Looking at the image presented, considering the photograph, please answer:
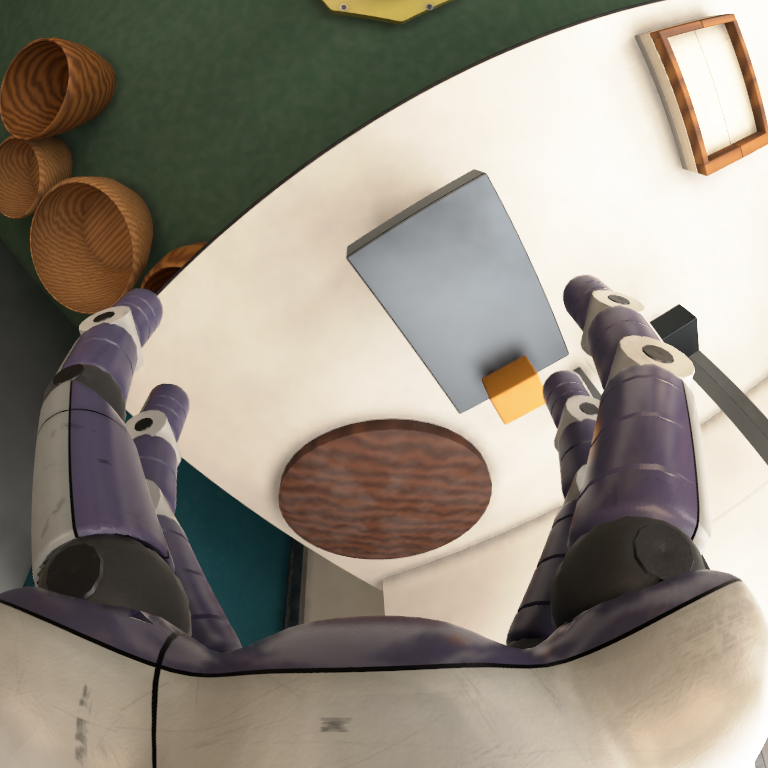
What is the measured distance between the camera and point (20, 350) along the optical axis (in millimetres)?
1143

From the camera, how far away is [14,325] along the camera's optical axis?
114.3cm

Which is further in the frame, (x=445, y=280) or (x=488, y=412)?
(x=488, y=412)

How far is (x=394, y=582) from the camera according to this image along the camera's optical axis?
39.27 inches

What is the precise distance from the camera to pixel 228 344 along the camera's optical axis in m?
0.570

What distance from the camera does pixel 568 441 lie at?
0.559ft

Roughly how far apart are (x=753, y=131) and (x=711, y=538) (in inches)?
30.61

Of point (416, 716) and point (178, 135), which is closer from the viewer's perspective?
point (416, 716)

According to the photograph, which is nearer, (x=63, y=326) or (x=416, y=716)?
(x=416, y=716)

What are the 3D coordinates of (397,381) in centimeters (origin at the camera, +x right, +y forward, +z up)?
(2.2, 62.9, 0.4)

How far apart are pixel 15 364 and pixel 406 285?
169.9 centimetres

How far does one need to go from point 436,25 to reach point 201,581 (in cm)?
152.5

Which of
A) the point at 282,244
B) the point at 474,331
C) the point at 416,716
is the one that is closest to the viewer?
the point at 416,716

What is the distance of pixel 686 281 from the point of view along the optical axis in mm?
539

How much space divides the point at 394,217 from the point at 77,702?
33.4 cm

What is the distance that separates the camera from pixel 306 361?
23.51 inches

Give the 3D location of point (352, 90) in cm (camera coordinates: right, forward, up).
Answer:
(-10.5, 106.4, 98.1)

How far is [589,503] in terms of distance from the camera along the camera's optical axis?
0.069 meters

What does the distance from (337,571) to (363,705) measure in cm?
175.2

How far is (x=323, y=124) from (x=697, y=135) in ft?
3.760

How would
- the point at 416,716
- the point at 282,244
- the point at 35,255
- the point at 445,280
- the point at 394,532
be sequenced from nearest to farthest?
the point at 416,716 < the point at 445,280 < the point at 282,244 < the point at 394,532 < the point at 35,255

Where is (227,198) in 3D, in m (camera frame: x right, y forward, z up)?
(-0.570, 1.251, 0.675)

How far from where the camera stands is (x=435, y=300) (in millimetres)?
326
